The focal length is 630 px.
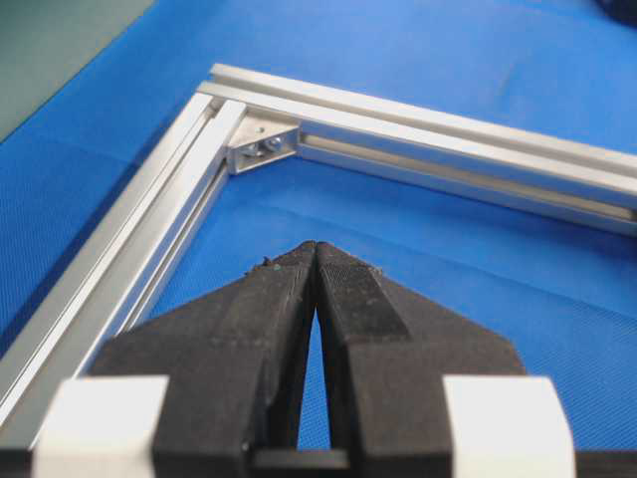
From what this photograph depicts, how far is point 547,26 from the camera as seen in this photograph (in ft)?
1.491

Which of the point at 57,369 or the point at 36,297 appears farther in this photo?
the point at 36,297

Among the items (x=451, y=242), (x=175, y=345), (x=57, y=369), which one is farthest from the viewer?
(x=451, y=242)

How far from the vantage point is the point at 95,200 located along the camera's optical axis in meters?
0.318

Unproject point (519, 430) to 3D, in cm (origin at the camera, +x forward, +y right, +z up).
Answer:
(6.4, 2.1, -2.0)

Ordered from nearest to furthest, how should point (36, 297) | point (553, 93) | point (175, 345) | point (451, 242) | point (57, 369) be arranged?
point (175, 345), point (57, 369), point (36, 297), point (451, 242), point (553, 93)

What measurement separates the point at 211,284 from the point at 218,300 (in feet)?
0.627

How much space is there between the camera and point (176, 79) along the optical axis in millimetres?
390

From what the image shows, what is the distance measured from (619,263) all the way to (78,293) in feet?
0.812

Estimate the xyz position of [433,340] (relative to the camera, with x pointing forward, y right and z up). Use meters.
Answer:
(0.079, 0.016, -0.013)

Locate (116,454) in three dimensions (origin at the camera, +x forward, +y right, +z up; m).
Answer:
(0.062, -0.019, -0.022)

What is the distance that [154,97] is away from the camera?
377 mm

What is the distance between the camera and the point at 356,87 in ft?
1.289

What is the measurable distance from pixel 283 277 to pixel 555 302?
211mm

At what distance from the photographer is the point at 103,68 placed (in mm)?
395

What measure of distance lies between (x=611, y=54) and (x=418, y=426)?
44.2 cm

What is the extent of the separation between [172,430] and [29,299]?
0.238m

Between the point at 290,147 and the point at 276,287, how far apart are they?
240 mm

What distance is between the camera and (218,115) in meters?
0.333

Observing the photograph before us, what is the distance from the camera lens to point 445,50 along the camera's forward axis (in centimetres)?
42.6

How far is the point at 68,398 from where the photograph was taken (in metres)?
0.067

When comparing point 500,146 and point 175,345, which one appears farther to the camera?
point 500,146

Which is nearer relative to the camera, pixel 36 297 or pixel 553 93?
pixel 36 297
